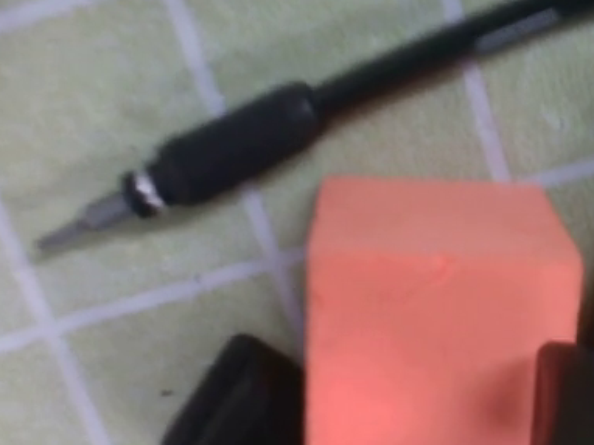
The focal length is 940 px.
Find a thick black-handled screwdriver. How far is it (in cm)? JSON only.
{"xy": [201, 165], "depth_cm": 13.9}
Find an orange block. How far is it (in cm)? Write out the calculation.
Position in the image: (442, 282)
Opposite edges: (306, 334), (544, 342)
Span in pixels = √((544 − 306)² + (342 − 334)²) = 238 px
True span ≈ 3.0 cm
Distance from the camera = focal length × true span / span in pixels = 940 × 3.0 / 238 = 11.8 cm
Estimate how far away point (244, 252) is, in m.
0.154
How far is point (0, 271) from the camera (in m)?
0.155
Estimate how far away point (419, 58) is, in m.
0.139
